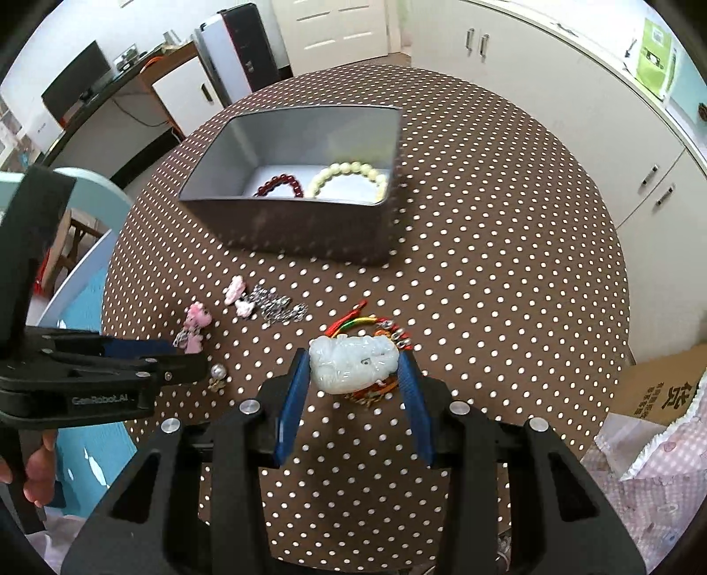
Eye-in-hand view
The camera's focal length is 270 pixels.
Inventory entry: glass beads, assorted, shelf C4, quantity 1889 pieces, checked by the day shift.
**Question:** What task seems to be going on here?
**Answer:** Picking up and sorting jewellery

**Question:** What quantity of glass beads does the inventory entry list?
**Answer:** The entry lists 1889 pieces.

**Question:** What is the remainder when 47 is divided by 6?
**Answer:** The remainder is 5.

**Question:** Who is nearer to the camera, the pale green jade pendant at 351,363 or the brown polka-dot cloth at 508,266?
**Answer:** The pale green jade pendant.

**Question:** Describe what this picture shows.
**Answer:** A gripper holds a pale carved piece above a table with a brown polka-dot covering, where bracelets, other trinkets and an open grey box can be seen.

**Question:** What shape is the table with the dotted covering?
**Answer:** Round

